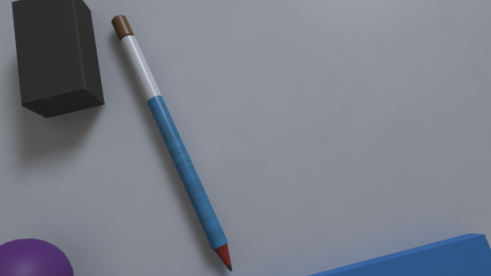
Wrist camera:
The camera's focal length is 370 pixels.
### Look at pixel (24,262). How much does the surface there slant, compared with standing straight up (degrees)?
41

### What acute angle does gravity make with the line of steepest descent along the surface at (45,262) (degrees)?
25

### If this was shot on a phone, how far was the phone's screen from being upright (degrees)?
78

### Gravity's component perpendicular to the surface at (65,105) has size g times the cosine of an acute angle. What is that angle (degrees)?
90

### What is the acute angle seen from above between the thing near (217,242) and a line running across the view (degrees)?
64

